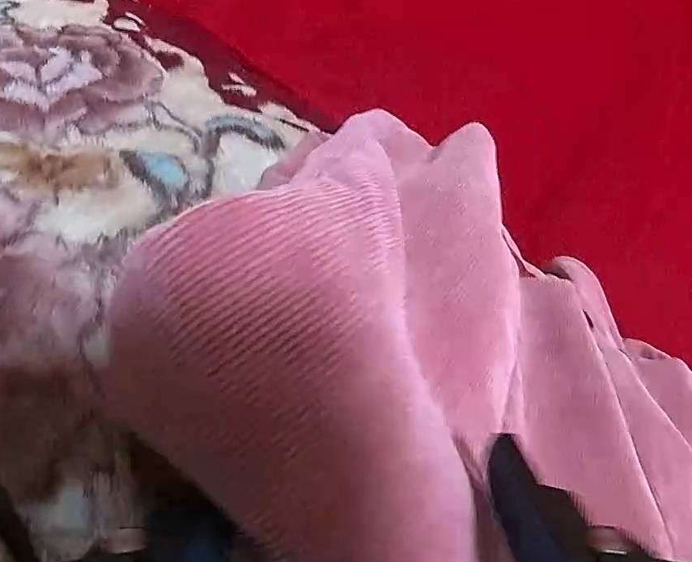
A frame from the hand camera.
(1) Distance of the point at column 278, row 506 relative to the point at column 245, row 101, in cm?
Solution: 24.9 centimeters.
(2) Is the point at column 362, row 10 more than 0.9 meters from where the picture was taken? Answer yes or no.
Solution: No.
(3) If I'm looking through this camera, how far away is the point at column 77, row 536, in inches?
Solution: 3.6 inches.
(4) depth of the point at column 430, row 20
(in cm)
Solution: 36.7 centimeters.
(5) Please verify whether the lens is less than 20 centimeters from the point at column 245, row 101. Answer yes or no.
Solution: No.
